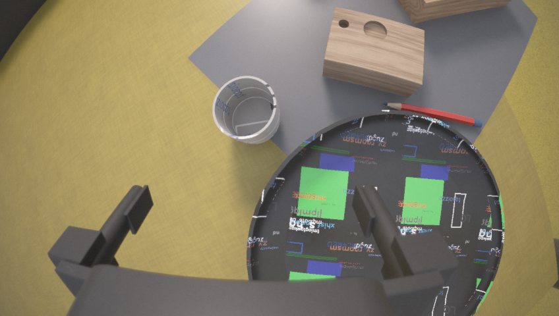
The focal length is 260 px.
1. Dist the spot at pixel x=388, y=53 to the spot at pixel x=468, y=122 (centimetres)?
11.7
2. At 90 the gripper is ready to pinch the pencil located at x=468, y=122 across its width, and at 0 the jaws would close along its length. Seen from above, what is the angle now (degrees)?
9
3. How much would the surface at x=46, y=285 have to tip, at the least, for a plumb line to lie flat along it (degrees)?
90
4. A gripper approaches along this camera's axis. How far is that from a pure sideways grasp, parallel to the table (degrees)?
82
